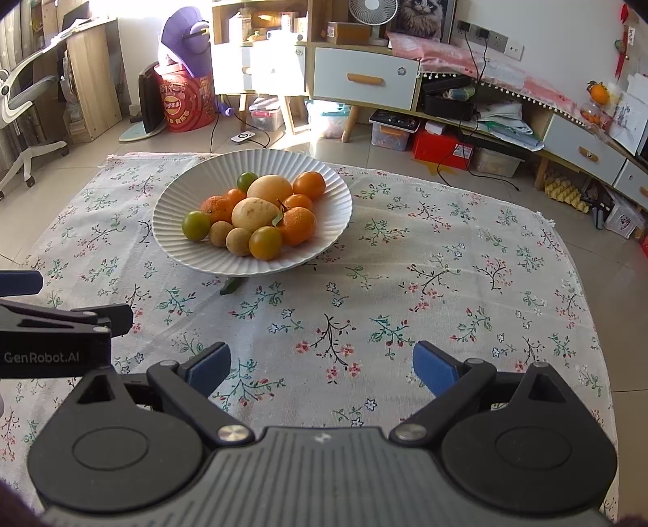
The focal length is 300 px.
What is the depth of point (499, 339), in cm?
24.8
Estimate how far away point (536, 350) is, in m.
0.239
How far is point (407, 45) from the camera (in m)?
0.785
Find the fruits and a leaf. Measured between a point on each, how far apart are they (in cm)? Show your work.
Fruits: pixel (255, 213), depth ≈ 27.0 cm
Leaf: pixel (231, 286), depth ≈ 27.7 cm
Offset in the image plane ≈ 7.2 cm
Depth offset = 27.7 - 27.0 = 0.7 cm
Straight-line distance = √(offset in the image plane² + depth offset²) = √(7.2² + 0.7²) = 7.2 cm
